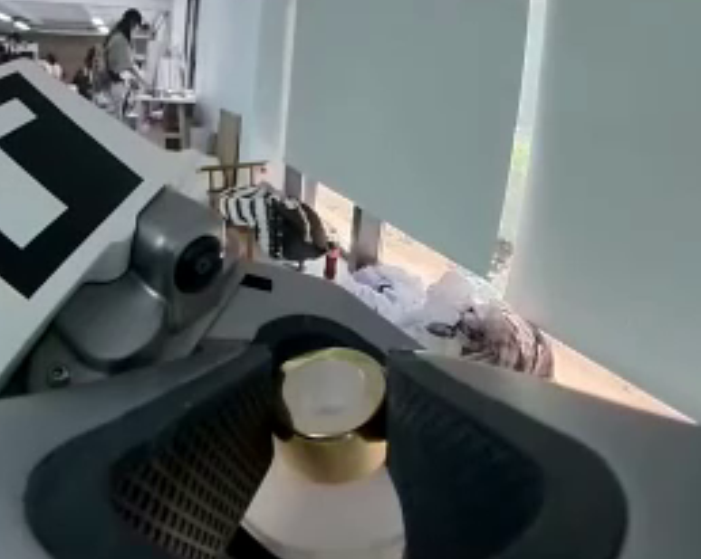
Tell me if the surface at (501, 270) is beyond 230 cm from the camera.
no

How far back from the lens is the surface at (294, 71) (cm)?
220.8 cm

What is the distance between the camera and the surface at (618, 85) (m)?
0.754 m

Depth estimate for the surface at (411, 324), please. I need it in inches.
50.6 in

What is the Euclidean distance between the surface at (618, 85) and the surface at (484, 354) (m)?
0.738 m

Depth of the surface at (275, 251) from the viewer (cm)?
164.2 cm

